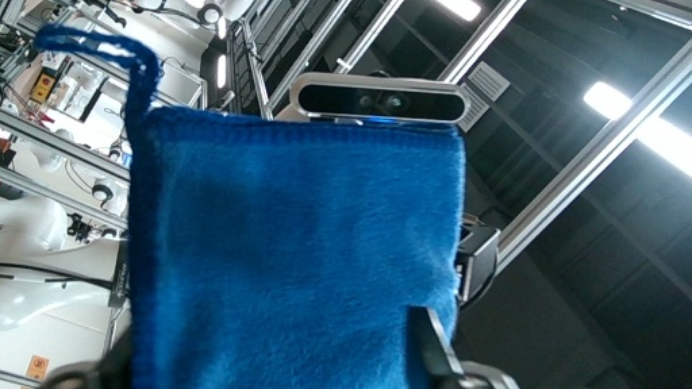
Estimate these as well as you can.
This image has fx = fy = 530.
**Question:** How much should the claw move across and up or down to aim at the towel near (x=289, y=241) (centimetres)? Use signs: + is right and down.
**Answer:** (0, -4)

